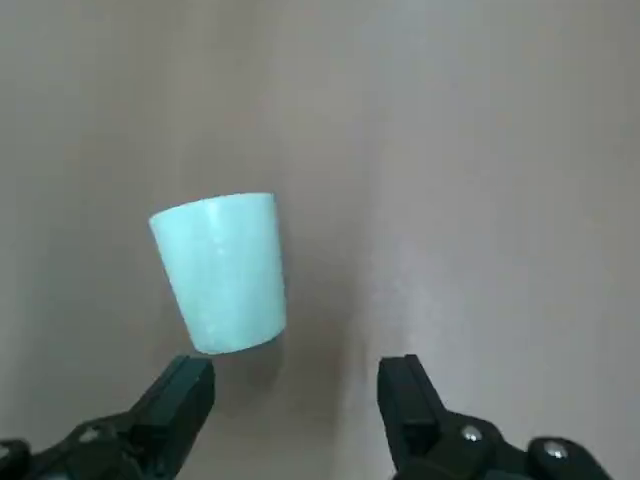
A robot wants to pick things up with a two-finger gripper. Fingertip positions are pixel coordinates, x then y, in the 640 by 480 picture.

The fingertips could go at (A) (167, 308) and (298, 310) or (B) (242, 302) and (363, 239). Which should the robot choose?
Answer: A

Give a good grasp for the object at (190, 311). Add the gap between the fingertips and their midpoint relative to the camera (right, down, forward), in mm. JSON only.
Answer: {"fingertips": [[159, 295], [299, 262]], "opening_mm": 88, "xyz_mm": [-57, 21, 234]}

